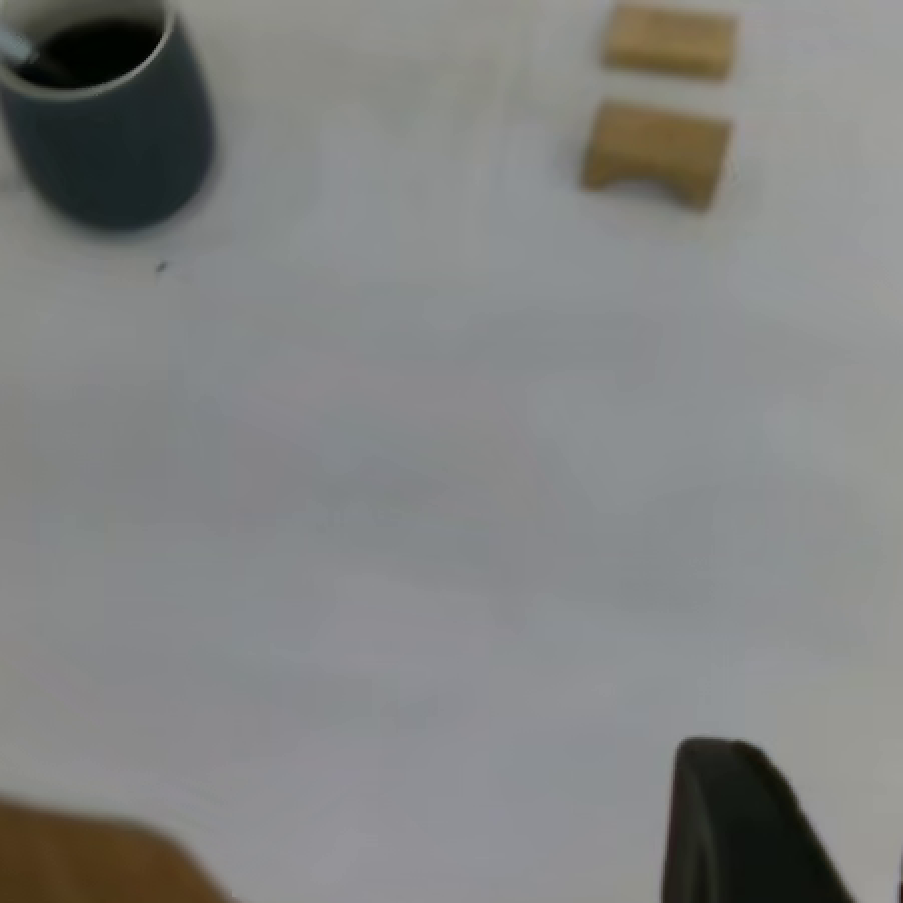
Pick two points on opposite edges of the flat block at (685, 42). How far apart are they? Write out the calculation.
Real size ≈ 6.1 cm
Opposite edges: (606, 33), (733, 48)
Apparent size = √((733 - 606)² + (48 - 33)²) = 128 px
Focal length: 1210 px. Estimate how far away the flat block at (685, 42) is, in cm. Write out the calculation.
Distance from the camera = focal length · real size / apparent size = 1210 · 6.1 / 128 = 57.7 cm
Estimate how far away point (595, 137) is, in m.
0.559
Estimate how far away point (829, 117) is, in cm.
58.6
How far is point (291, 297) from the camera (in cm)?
56.0
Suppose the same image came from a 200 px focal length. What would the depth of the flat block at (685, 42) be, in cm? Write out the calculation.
Distance from the camera = focal length · real size / apparent size = 200 · 6.1 / 128 = 9.5 cm
